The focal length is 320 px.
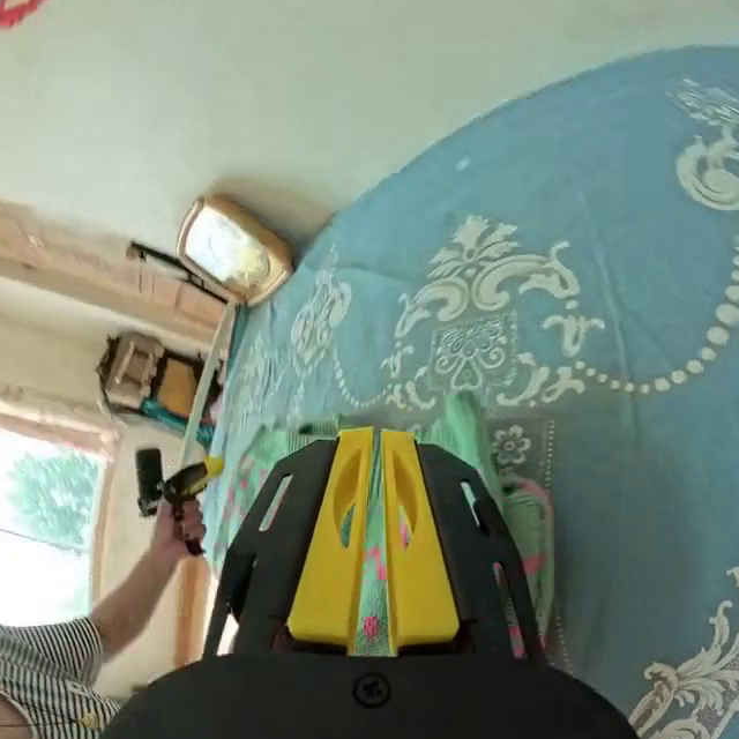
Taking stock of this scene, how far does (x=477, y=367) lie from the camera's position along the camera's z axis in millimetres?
291

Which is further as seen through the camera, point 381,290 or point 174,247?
point 174,247

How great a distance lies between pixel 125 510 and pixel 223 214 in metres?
2.689

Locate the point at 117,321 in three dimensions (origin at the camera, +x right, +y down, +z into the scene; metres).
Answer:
(-1.565, -0.379, 1.688)

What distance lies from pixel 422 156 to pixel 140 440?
2.839 m

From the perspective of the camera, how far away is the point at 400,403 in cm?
35.6

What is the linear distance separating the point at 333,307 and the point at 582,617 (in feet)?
1.801

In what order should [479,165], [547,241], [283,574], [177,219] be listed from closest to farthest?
1. [283,574]
2. [547,241]
3. [479,165]
4. [177,219]

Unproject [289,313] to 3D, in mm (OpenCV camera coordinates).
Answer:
(-189, -136, 761)

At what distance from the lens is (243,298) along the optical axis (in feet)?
3.388

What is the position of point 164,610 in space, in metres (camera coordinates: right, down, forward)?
(-1.987, 2.135, 2.094)

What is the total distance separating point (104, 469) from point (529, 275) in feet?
10.138

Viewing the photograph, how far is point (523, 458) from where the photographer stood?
221 millimetres

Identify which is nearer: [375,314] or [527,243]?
[527,243]

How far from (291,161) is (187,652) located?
3887mm

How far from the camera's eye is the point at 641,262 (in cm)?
19.7

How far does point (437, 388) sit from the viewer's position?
320 mm

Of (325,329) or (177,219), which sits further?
(177,219)

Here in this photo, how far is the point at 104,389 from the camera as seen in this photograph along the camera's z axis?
1.741 metres

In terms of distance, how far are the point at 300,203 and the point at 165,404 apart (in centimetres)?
184.3

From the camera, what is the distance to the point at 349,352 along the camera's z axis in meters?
0.482

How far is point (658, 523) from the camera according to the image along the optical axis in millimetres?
129

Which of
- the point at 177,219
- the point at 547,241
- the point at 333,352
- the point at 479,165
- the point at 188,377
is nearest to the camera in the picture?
the point at 547,241
